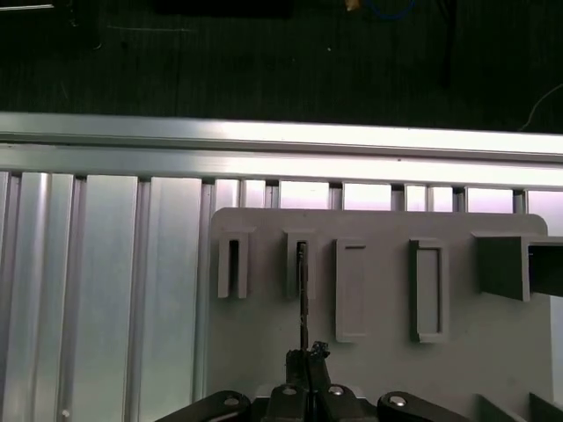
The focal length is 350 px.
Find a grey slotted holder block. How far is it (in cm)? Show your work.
Position in the image: (491, 352)
Edge pixels: (209, 308), (549, 317)
Span in the image = √((549 - 209)² + (317 - 308)²) = 340 px
Actual span ≈ 20.7 cm
Distance from the camera = focal length · actual span / span in the image = 350 · 20.7 / 340 = 21.3 cm
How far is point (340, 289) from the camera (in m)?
0.197
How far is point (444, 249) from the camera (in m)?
0.199
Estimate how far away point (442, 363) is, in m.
0.207
